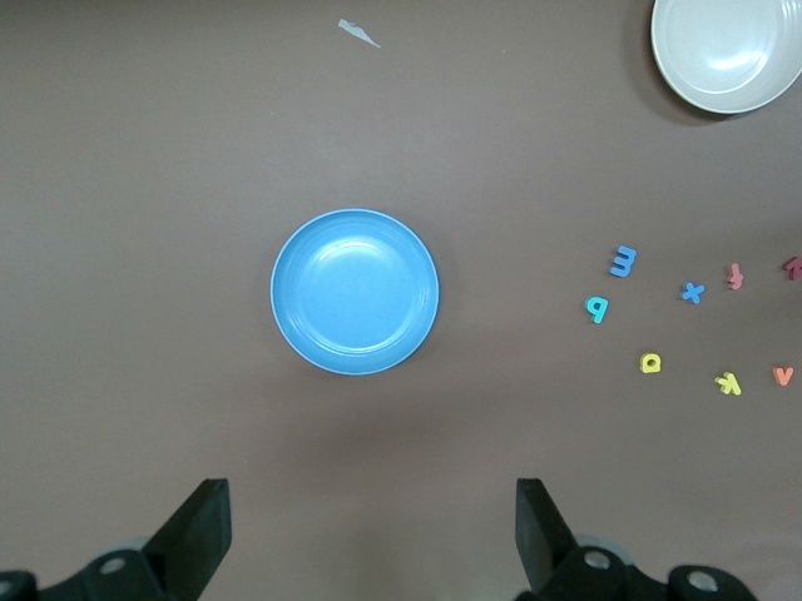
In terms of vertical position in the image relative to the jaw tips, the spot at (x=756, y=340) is further up.
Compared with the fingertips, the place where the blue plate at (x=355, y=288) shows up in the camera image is higher.
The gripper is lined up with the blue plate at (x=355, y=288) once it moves 5 centimeters left and 5 centimeters up.
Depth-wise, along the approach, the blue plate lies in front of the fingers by 43 centimeters.
